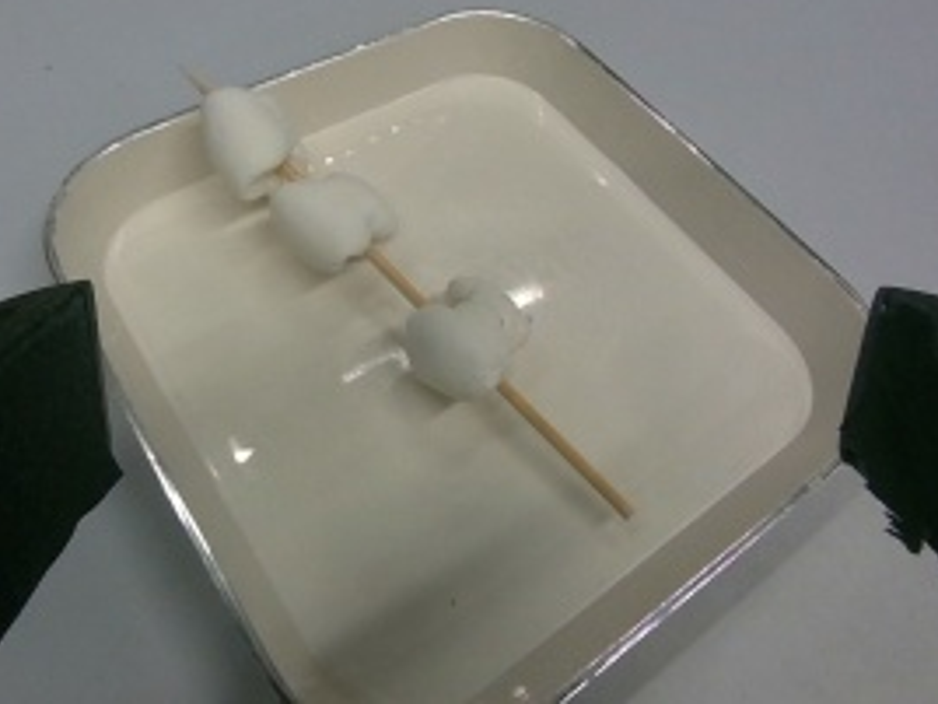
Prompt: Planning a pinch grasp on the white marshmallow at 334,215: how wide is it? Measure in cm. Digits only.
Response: 2

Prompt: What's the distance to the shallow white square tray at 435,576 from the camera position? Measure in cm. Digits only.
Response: 15

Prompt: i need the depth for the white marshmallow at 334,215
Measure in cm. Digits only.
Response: 17

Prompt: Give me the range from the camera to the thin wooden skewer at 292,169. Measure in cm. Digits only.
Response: 18

